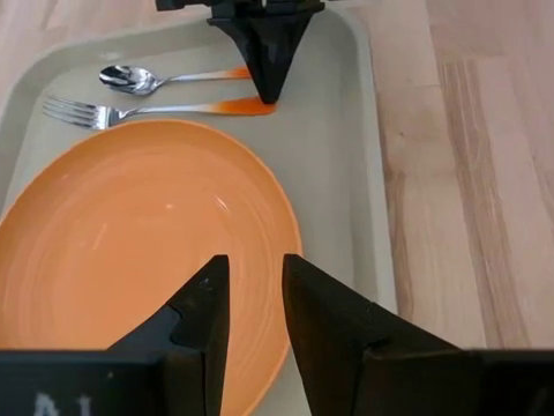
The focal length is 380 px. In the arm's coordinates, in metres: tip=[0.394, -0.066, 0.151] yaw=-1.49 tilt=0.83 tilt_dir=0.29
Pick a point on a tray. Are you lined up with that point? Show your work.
Tray: pixel (314, 140)
Where the gripper would land if lowered straight down: (293, 344)
Error right in the image ≈ 0.032 m
Error up in the image ≈ 0.154 m
Image right, in the arm's axes = (cos(yaw), sin(yaw)) = (cos(-1.49), sin(-1.49)) = (0.081, -0.997)
Image up, in the arm's axes = (-sin(yaw), cos(yaw)) = (0.997, 0.081)
Move = error right * image right + error up * image up = 0.032 * (0.081, -0.997) + 0.154 * (0.997, 0.081) = (0.156, -0.019) m
Target = tip + move = (0.394, -0.066) + (0.156, -0.019) = (0.550, -0.085) m
Distance to move = sqrt(0.156^2 + (-0.019)^2) = 0.157 m
Lined up (within 0.02 m)? 0.157 >= 0.02, so no
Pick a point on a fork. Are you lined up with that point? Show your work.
Fork: pixel (91, 116)
Where the gripper would land if lowered straight down: (293, 344)
Error right in the image ≈ -0.181 m
Error up in the image ≈ 0.223 m
Image right, in the arm's axes = (cos(yaw), sin(yaw)) = (cos(-1.49), sin(-1.49)) = (0.081, -0.997)
Image up, in the arm's axes = (-sin(yaw), cos(yaw)) = (0.997, 0.081)
Move = error right * image right + error up * image up = -0.181 * (0.081, -0.997) + 0.223 * (0.997, 0.081) = (0.208, 0.199) m
Target = tip + move = (0.394, -0.066) + (0.208, 0.199) = (0.602, 0.133) m
Distance to move = sqrt(0.208^2 + 0.199^2) = 0.288 m
Lined up (within 0.02 m)? 0.288 >= 0.02, so no
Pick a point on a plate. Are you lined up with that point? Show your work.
Plate: pixel (161, 197)
Where the gripper would land if lowered straight down: (293, 344)
Error right in the image ≈ -0.098 m
Error up in the image ≈ 0.119 m
Image right, in the arm's axes = (cos(yaw), sin(yaw)) = (cos(-1.49), sin(-1.49)) = (0.081, -0.997)
Image up, in the arm's axes = (-sin(yaw), cos(yaw)) = (0.997, 0.081)
Move = error right * image right + error up * image up = -0.098 * (0.081, -0.997) + 0.119 * (0.997, 0.081) = (0.111, 0.107) m
Target = tip + move = (0.394, -0.066) + (0.111, 0.107) = (0.505, 0.041) m
Distance to move = sqrt(0.111^2 + 0.107^2) = 0.154 m
Lined up (within 0.02 m)? 0.154 >= 0.02, so no
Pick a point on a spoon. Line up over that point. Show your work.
Spoon: pixel (129, 80)
Where the gripper would land if lowered straight down: (293, 344)
Error right in the image ≈ -0.134 m
Error up in the image ≈ 0.246 m
Image right, in the arm's axes = (cos(yaw), sin(yaw)) = (cos(-1.49), sin(-1.49)) = (0.081, -0.997)
Image up, in the arm's axes = (-sin(yaw), cos(yaw)) = (0.997, 0.081)
Move = error right * image right + error up * image up = -0.134 * (0.081, -0.997) + 0.246 * (0.997, 0.081) = (0.234, 0.154) m
Target = tip + move = (0.394, -0.066) + (0.234, 0.154) = (0.628, 0.088) m
Distance to move = sqrt(0.234^2 + 0.154^2) = 0.280 m
Already lined up (within 0.02 m)? 0.280 >= 0.02, so no
